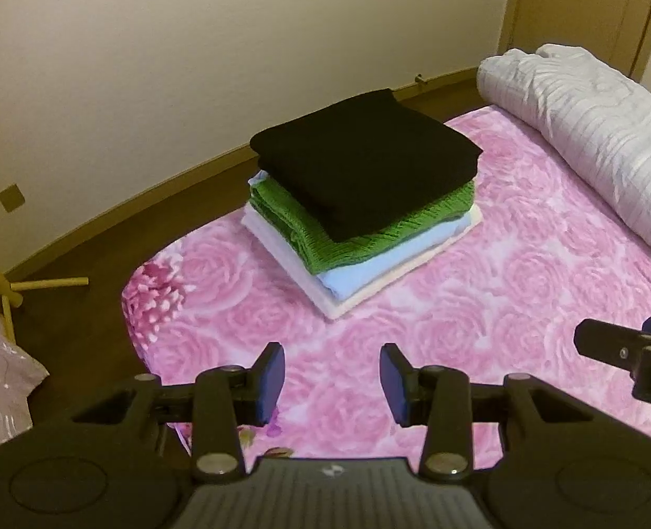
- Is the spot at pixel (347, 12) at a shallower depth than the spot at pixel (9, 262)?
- No.
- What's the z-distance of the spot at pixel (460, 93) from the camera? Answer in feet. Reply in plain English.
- In camera coordinates, the spot at pixel (460, 93) has a depth of 6.7 ft.
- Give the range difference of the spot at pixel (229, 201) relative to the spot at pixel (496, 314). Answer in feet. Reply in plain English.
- The range offset of the spot at pixel (229, 201) beyond the spot at pixel (496, 314) is 3.1 ft.
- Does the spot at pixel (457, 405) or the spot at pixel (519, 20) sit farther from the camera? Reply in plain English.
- Of the two, the spot at pixel (457, 405) and the spot at pixel (519, 20), the farther is the spot at pixel (519, 20).
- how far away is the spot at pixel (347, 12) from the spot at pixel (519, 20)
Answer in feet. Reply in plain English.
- The vector from the spot at pixel (519, 20) to the spot at pixel (347, 12) has a length of 4.2 ft.
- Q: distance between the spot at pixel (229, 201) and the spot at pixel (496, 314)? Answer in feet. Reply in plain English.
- Straight-line distance, the spot at pixel (229, 201) to the spot at pixel (496, 314): 3.8 ft.
